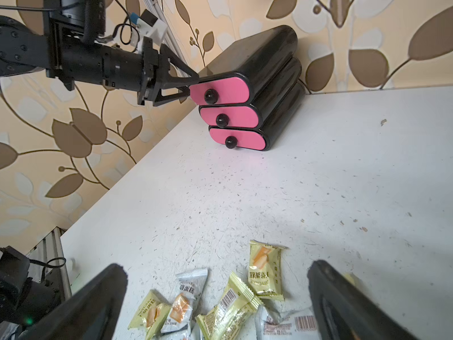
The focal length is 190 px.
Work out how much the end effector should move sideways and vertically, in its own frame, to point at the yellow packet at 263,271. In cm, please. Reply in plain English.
Aligning the claw with the yellow packet at 263,271 in the gripper's own frame takes 6.8 cm right and 14.5 cm down.
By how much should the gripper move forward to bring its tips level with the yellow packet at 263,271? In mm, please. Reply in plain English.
The remaining forward travel before the fingers are even with the yellow packet at 263,271 is 111 mm.
